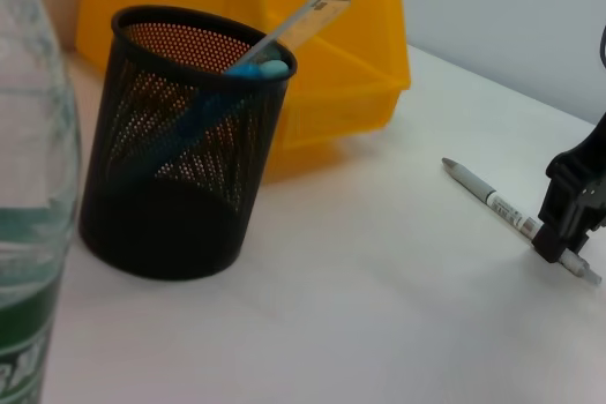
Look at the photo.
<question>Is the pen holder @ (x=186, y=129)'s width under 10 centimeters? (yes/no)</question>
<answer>Yes</answer>
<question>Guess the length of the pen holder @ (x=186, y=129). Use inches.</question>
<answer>5.1</answer>
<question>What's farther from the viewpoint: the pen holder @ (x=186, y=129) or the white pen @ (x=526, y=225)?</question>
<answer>white pen</answer>
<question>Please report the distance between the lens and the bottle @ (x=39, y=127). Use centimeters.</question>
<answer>16.0</answer>
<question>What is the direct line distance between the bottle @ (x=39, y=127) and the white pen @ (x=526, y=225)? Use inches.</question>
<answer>14.7</answer>
